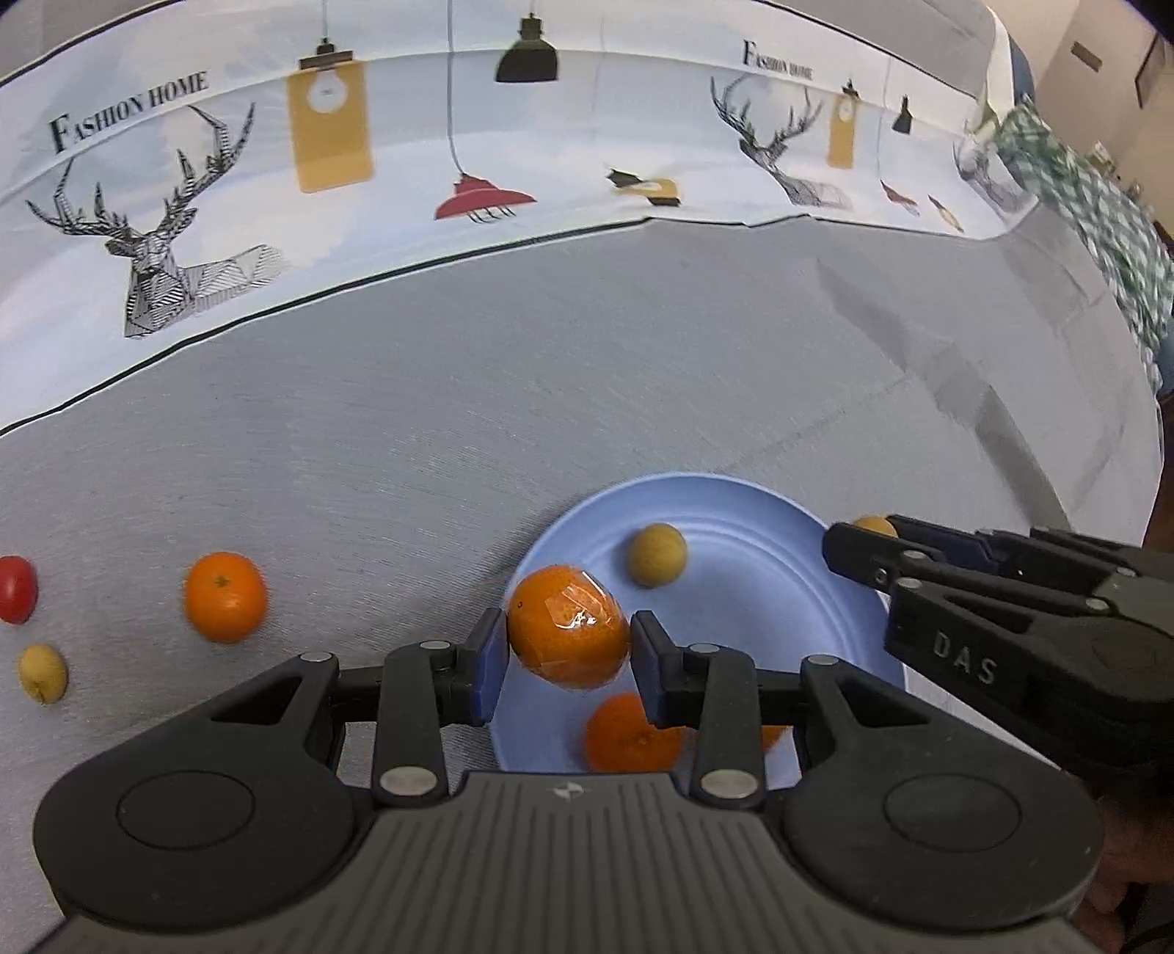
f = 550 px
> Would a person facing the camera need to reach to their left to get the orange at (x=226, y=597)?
no
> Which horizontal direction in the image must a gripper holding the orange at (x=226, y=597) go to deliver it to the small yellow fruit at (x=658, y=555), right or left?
right
